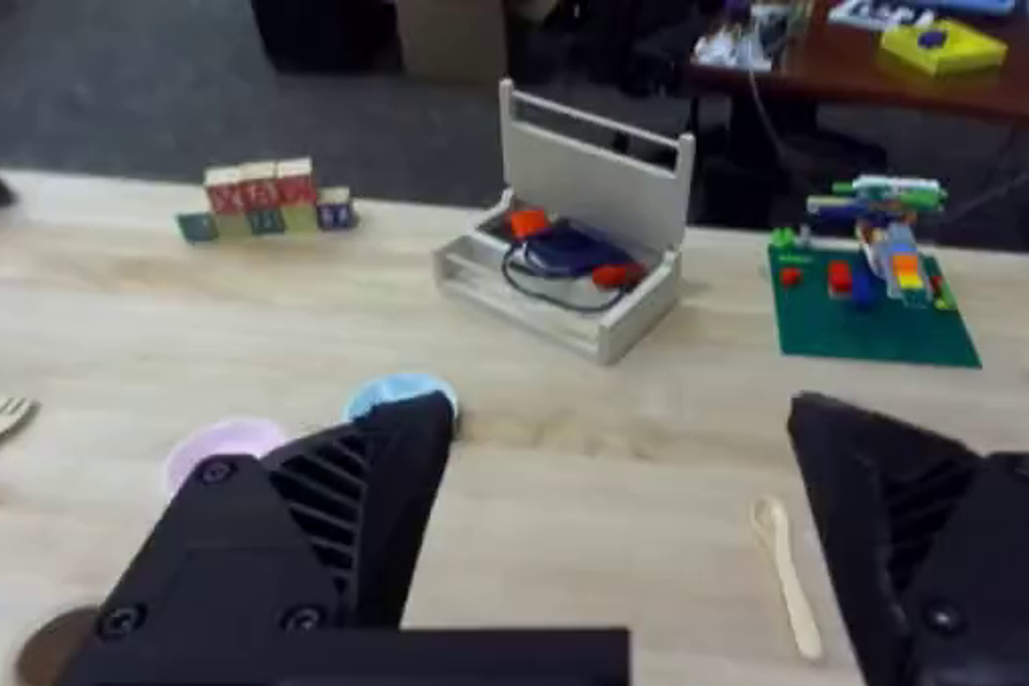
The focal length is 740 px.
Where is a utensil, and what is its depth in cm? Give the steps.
Location: (768, 514)
Opposite edges: (762, 497), (816, 659)
Size in pixels = √((816 - 762)² + (659 - 497)²) = 171 px
Real size ≈ 10.8 cm
Distance = focal length × real size / size in pixels = 740 × 10.8 / 171 = 46.7 cm
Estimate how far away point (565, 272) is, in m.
0.604
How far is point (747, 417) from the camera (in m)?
0.549
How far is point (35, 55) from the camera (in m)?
3.284
